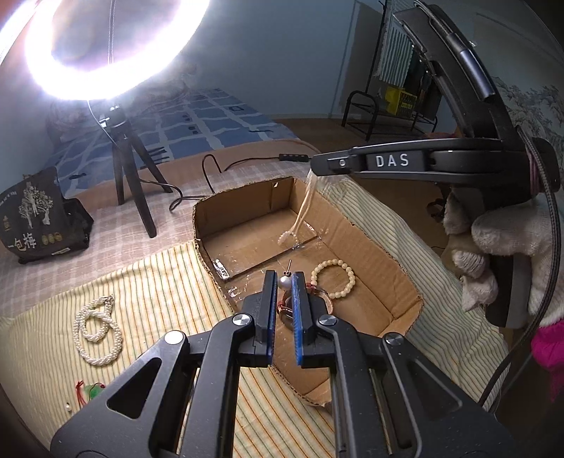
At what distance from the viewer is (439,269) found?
30.2cm

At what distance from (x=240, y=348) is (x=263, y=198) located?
0.887ft

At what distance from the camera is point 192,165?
0.444 metres

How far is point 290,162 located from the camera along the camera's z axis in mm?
493

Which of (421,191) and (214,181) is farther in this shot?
(421,191)

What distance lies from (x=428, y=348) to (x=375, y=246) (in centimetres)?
16.7

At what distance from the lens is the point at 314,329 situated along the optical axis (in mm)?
77

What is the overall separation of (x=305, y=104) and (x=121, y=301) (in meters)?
2.011

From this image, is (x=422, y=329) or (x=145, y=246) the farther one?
(x=145, y=246)

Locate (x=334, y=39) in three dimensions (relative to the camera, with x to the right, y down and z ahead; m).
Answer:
(0.461, -1.621, 1.377)

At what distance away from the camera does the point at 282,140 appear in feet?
1.964

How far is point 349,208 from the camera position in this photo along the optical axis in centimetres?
38.3

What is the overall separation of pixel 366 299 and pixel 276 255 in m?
0.134

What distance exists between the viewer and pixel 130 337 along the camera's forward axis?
0.588 ft

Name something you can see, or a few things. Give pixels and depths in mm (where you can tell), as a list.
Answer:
- open cardboard box (367, 246): 258 mm
- pearl stud earring (284, 280)
- loose pearl stud (69, 407)
- black bag (38, 218)
- pearl necklace (97, 329)
- red-and-green charm (90, 390)

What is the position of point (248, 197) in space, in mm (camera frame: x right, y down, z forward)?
(-49, -35, 308)

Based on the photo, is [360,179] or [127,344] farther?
[360,179]

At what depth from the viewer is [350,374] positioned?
0.051m
